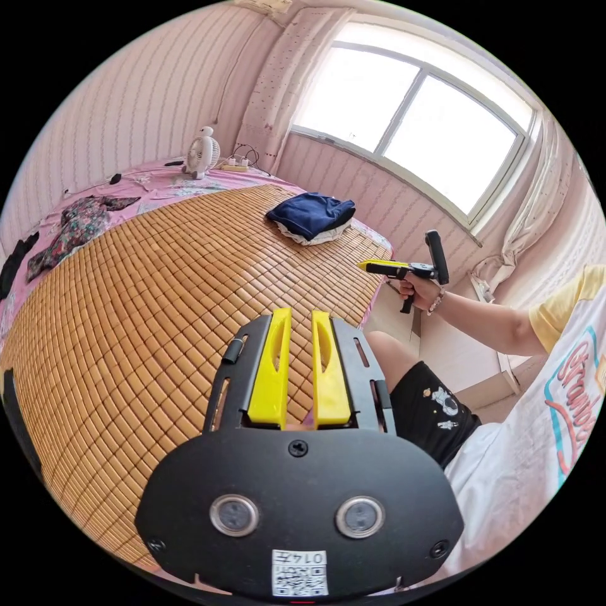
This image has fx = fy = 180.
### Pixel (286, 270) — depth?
roughly 49.4 cm

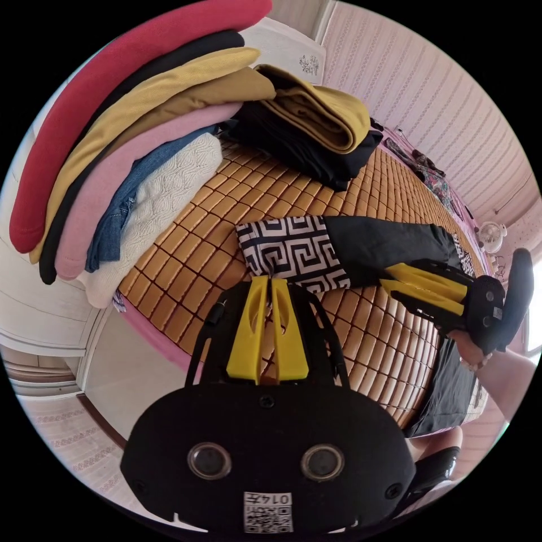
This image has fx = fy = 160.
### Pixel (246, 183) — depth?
roughly 23.5 cm

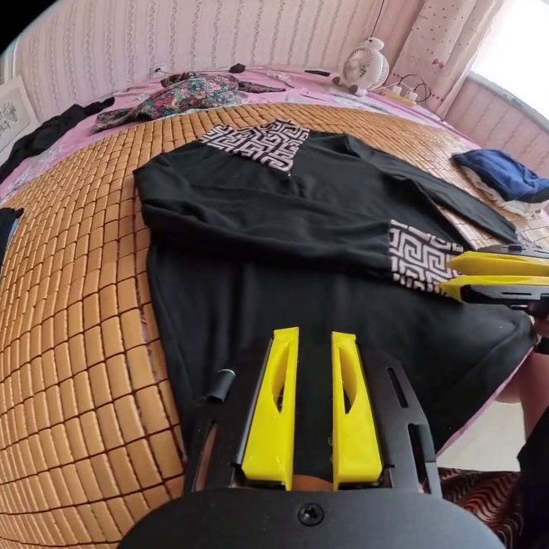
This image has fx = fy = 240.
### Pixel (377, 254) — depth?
roughly 27.0 cm

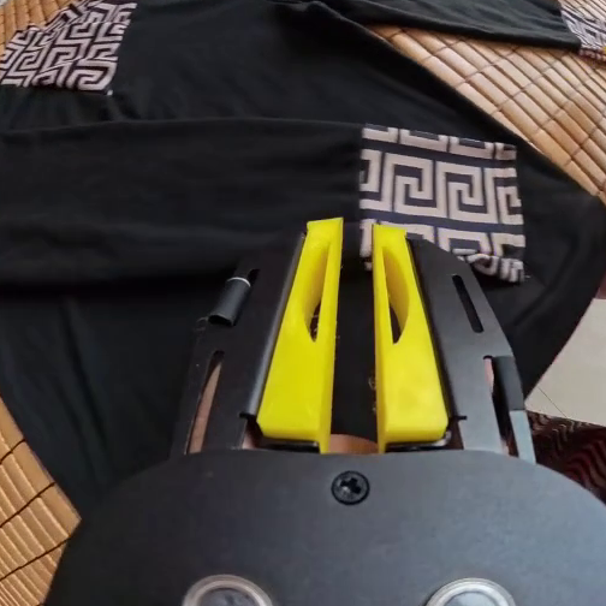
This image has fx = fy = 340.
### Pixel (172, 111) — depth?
roughly 24.3 cm

